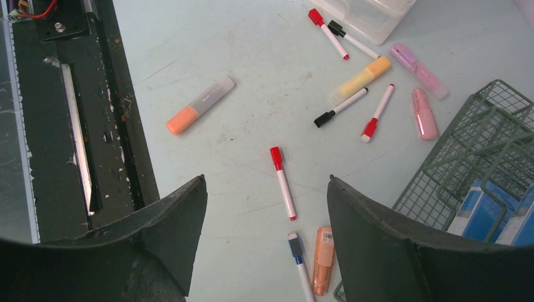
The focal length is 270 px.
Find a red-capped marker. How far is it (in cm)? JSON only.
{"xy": [275, 150], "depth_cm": 38.7}
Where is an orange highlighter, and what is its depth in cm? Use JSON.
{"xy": [216, 91], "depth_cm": 40.6}
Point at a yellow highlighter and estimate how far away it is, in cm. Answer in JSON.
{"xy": [381, 65], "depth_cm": 43.1}
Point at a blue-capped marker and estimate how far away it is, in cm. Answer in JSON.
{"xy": [291, 236], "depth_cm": 36.1}
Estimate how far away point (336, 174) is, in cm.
39.7
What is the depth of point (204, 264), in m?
0.353
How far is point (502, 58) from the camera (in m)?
0.474
